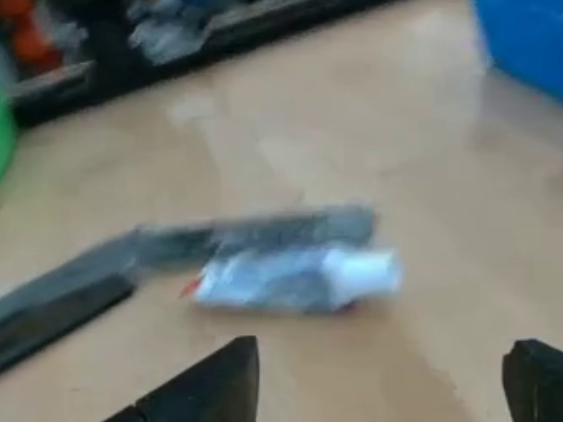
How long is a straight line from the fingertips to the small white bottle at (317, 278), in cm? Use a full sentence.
Distance from the claw tips to the small white bottle at (317, 278) is estimated at 12.0 centimetres.

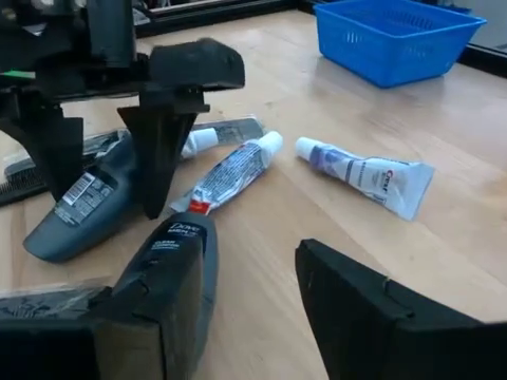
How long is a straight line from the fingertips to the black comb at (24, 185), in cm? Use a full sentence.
Distance from the claw tips to the black comb at (24, 185) is estimated at 22.3 centimetres.

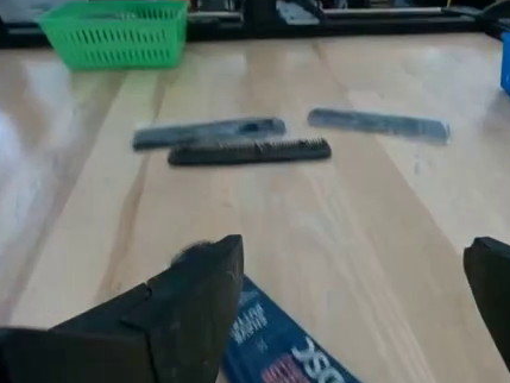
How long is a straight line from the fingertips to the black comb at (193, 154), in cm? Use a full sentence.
Distance from the claw tips to the black comb at (193, 154) is estimated at 22.4 centimetres.

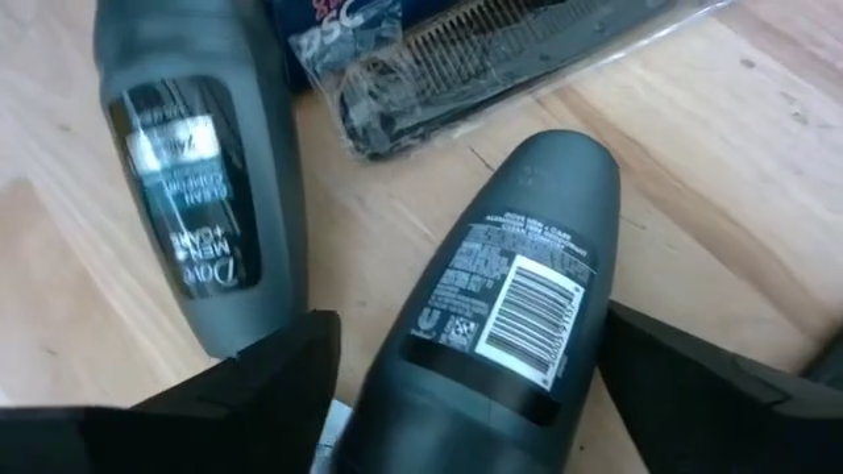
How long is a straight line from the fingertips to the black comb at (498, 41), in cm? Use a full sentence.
Distance from the claw tips to the black comb at (498, 41) is estimated at 6.9 centimetres.

